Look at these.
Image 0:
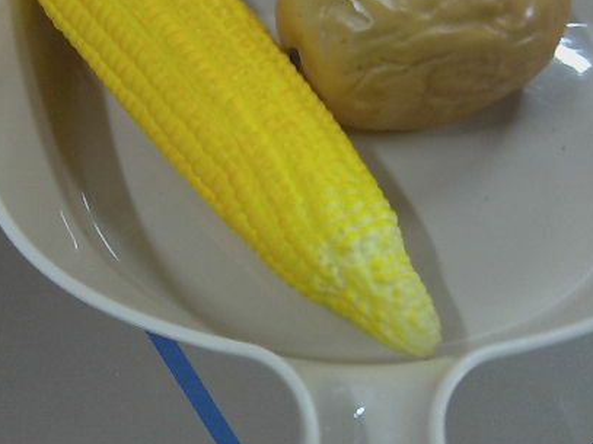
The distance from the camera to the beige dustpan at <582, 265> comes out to 197 millimetres.
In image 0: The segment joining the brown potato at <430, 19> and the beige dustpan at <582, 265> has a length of 84 millimetres.
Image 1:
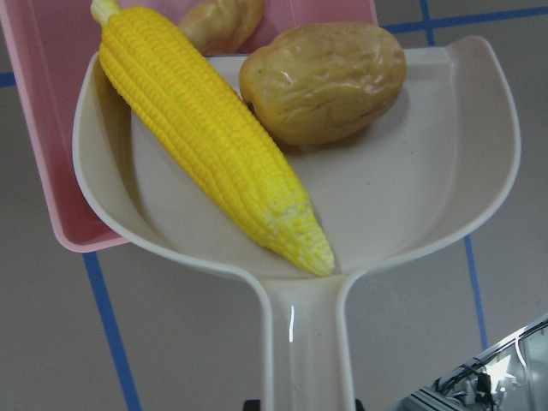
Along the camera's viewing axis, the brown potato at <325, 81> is 196 millimetres out.
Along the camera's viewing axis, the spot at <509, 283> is 520 millimetres out.
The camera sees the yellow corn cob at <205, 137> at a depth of 185 millimetres.
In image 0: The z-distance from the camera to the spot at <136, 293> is 182 millimetres.
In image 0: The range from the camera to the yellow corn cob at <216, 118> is 175 millimetres.
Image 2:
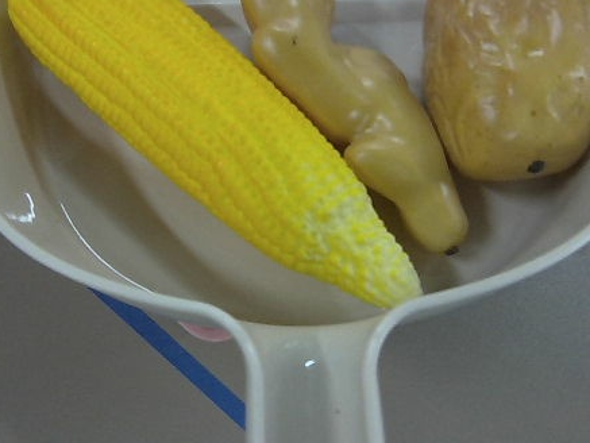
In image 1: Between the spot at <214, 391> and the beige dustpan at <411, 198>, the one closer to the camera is the beige dustpan at <411, 198>.
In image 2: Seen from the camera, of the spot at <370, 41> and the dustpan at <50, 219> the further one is the spot at <370, 41>.
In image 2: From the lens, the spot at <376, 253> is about 159 millimetres away.
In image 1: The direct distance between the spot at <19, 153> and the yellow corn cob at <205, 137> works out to 191 millimetres.
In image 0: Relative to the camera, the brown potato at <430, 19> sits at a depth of 179 millimetres.
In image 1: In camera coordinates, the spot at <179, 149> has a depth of 192 millimetres.
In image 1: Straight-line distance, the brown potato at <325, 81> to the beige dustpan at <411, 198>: 74 millimetres.
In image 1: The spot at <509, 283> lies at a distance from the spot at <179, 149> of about 498 millimetres.
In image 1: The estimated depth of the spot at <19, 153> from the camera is 294 millimetres.
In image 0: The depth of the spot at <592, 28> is 223 millimetres.
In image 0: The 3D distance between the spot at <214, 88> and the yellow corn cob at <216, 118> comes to 8 millimetres.
